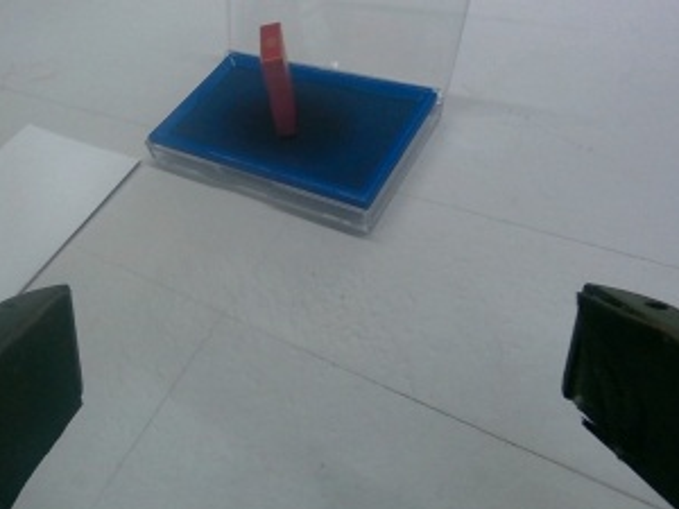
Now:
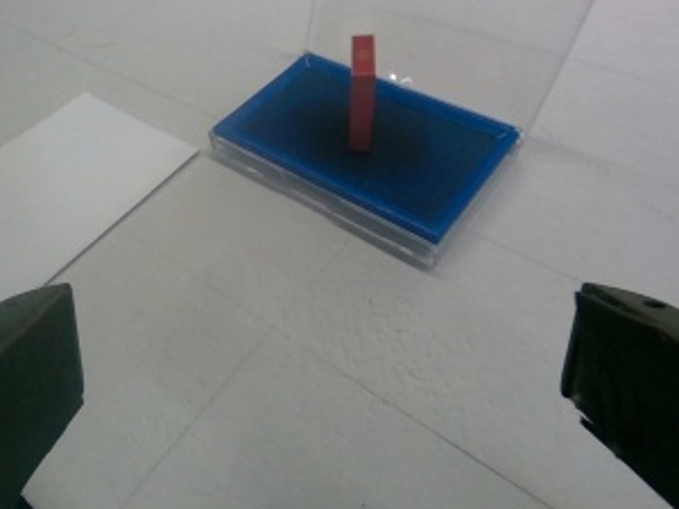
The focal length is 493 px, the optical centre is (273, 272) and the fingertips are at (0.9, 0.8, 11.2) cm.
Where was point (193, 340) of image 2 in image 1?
[149, 338]
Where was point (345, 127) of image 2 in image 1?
[270, 115]
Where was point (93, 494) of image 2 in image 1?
[67, 496]
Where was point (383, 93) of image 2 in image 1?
[304, 77]
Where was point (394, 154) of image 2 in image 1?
[320, 132]
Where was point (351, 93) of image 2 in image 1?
[266, 80]
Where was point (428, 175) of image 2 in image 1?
[354, 146]
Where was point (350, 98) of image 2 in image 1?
[266, 85]
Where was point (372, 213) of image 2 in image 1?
[305, 191]
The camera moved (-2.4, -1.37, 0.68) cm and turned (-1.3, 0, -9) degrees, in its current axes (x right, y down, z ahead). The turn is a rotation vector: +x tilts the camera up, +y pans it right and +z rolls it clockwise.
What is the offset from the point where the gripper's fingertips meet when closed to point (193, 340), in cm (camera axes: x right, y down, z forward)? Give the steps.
Match in image 1: (149, 338)
Lens distortion: small
Corrected for the turn = (149, 338) rotated by (1.3, 0, 9) degrees = (141, 307)
Shift in x = 141 - 193 = -52 px
Pixels from centre = 141 - 273 = -132 px
Depth = (focal length * move right - pixels from centre * move ahead) / shift = (493 * (-2.4) - (-132) * 0.68) / (-52) = (-1183.2 - (-89.76)) / (-52) = -1093.44 / (-52) = 21.0 cm
Right of the camera = (x - centre x) * depth / focal length = (193 - 273) * 21.0 / 493 = -3.4 cm
Down from the camera = (y - centre y) * depth / focal length = (340 - 272) * 21.0 / 493 = 2.9 cm
Offset = (right, down, depth) - fingertips = (-3.4, 2.9, 21.0) - (0.9, 0.8, 11.2) = (-4.3, 2.1, 9.8) cm
Between the fingers? no
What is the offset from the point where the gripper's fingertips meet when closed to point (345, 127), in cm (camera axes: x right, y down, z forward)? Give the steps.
Match in image 1: (270, 115)
Lens distortion: small
Corrected for the turn = (270, 115) rotated by (1.3, 0, 9) degrees = (296, 104)
Shift in x = 296 - 345 = -49 px
Pixels from centre = 296 - 273 = 23 px
Depth = (focal length * move right - pixels from centre * move ahead) / shift = (493 * (-2.4) - 23 * 0.68) / (-49) = (-1183.2 - 15.64) / (-49) = -1198.84 / (-49) = 24.5 cm
Right of the camera = (x - centre x) * depth / focal length = (345 - 273) * 24.5 / 493 = 3.6 cm
Down from the camera = (y - centre y) * depth / focal length = (127 - 272) * 24.5 / 493 = -7.2 cm
Offset = (right, down, depth) - fingertips = (3.6, -7.2, 24.5) - (0.9, 0.8, 11.2) = (2.7, -8.0, 13.3) cm
Between the fingers? no
